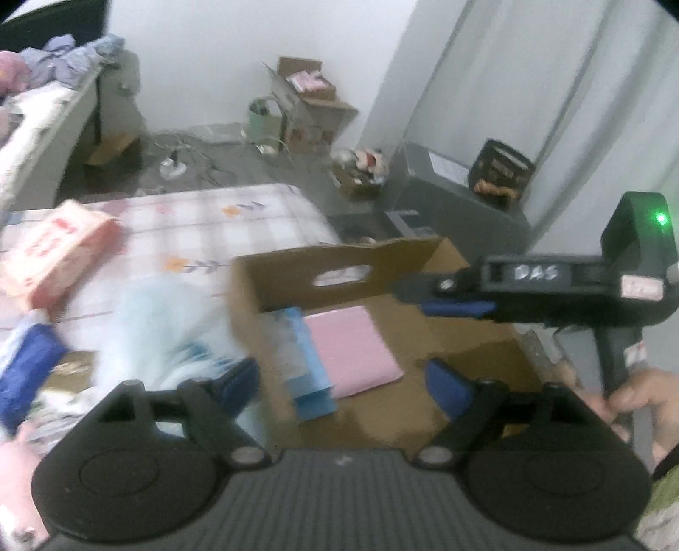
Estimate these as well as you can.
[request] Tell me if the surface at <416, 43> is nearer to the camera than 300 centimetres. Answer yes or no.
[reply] Yes
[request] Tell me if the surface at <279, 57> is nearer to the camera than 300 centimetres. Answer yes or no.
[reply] Yes
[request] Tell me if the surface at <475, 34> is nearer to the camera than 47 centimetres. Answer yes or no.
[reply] No
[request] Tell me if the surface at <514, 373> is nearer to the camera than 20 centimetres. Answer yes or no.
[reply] No
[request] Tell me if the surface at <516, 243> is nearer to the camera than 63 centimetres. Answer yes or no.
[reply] No
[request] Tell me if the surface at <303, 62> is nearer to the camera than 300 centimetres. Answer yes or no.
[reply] Yes
